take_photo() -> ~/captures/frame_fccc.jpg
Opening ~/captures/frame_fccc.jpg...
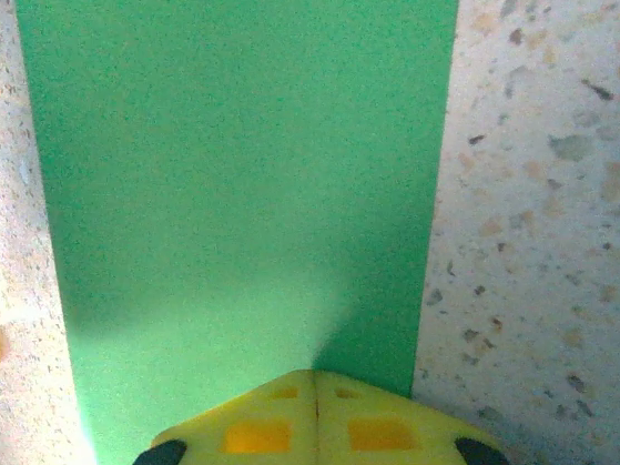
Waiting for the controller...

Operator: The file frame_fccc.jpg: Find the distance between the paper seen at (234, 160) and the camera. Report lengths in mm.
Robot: 94
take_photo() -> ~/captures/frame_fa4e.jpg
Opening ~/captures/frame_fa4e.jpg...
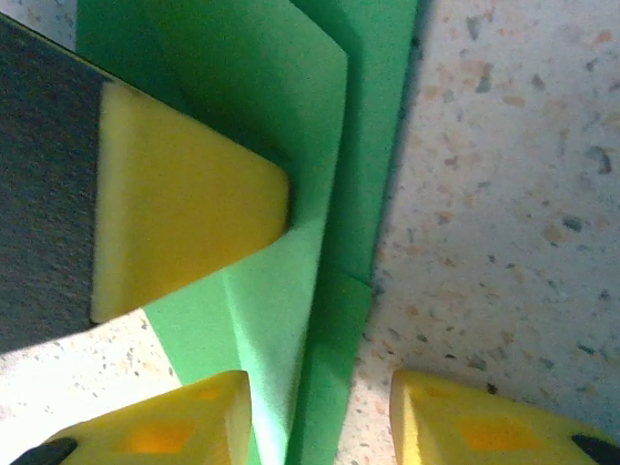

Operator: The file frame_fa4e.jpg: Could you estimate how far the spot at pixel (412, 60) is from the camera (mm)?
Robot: 77
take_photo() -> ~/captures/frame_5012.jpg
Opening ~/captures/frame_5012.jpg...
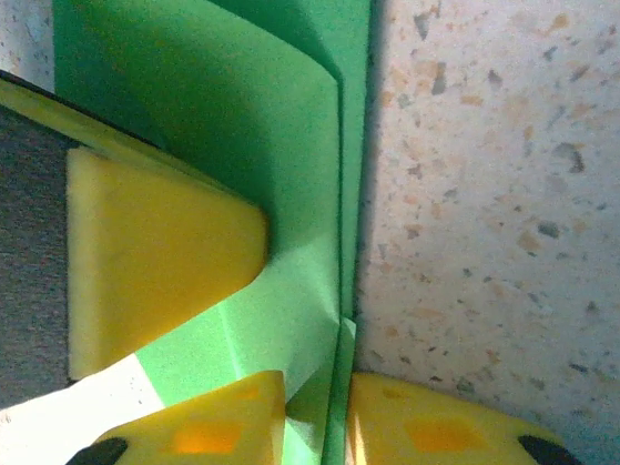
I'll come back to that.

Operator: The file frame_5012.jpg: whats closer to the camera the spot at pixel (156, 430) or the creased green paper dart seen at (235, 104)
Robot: spot at pixel (156, 430)
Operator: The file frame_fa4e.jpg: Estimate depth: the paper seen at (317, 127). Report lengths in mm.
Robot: 86
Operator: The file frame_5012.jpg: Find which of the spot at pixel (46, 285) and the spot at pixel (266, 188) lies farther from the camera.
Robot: spot at pixel (266, 188)
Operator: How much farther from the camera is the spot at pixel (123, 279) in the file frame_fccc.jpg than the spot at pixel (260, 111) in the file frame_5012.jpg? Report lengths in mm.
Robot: 53
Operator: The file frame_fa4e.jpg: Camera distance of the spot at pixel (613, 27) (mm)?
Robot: 61
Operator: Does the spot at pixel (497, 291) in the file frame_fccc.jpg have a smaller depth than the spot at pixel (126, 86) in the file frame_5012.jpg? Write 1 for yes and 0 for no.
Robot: 1
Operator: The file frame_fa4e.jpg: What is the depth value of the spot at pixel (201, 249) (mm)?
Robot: 72
